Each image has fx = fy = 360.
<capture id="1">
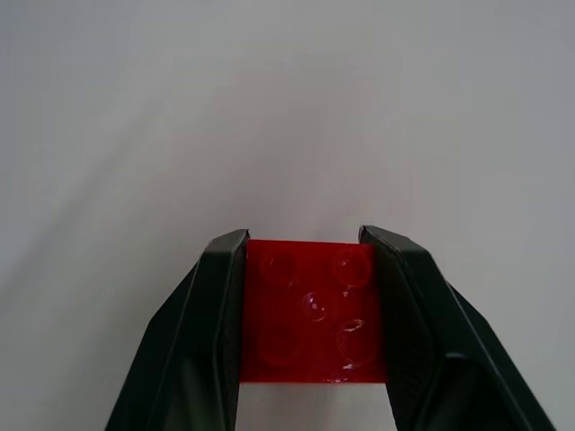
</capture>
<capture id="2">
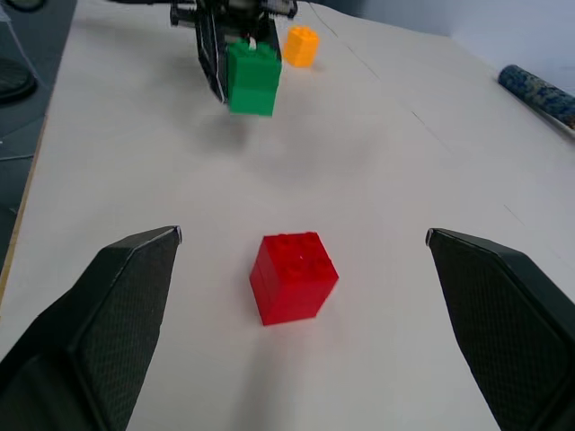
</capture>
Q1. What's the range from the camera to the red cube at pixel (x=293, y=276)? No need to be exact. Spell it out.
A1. six inches

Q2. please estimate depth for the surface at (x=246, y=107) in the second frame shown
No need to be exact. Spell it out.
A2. ten inches

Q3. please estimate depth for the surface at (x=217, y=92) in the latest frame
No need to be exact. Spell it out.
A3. ten inches

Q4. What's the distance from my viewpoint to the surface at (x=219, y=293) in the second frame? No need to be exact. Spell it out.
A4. eight inches

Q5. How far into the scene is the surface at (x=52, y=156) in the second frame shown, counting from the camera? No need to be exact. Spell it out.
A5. nine inches

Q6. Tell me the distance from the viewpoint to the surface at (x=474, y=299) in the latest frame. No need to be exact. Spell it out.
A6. three inches

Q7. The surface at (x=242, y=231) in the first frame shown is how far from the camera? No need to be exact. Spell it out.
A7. three inches

